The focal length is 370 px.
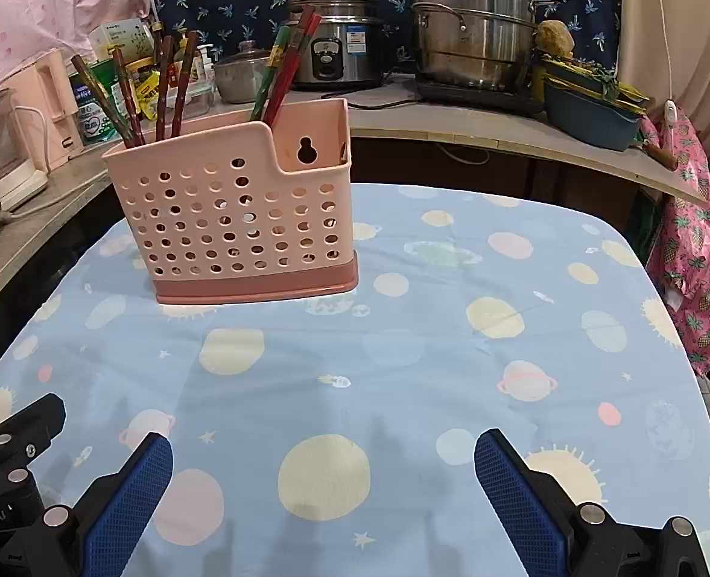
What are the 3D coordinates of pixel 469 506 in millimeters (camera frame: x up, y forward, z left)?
(-115, 171, -64)

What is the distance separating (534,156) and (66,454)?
2.322 ft

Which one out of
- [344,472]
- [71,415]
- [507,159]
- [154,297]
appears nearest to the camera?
[344,472]

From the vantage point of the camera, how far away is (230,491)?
180mm

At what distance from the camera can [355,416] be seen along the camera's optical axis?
218 mm

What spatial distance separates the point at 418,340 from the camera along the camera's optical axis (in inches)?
10.35

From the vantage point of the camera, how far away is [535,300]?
292mm

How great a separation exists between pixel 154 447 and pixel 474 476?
169mm

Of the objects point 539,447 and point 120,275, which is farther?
point 120,275

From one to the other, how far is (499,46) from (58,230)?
82.4cm

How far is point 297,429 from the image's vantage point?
0.21 meters

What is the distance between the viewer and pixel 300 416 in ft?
0.72

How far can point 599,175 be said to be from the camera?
624 millimetres

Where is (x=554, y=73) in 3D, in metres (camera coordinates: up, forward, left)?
(0.441, 0.584, -0.404)

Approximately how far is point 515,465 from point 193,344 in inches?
9.68

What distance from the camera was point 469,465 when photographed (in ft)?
0.62

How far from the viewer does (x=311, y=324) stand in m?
0.28

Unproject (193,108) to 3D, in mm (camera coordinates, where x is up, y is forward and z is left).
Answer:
(413, 715, 346)

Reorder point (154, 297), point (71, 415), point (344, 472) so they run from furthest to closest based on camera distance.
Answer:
point (154, 297)
point (71, 415)
point (344, 472)

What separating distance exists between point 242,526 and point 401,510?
87 millimetres

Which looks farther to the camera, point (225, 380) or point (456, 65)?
point (456, 65)

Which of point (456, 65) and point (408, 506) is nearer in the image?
point (408, 506)

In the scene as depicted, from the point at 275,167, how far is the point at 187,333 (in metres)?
0.15
